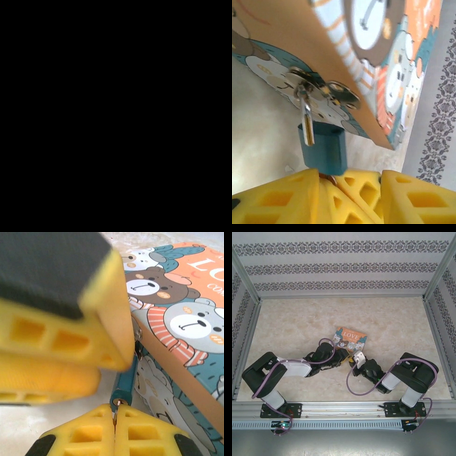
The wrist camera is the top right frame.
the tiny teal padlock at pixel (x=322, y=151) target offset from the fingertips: Left 1.4 centimetres; up 0.8 centimetres; forward 1.1 centimetres.
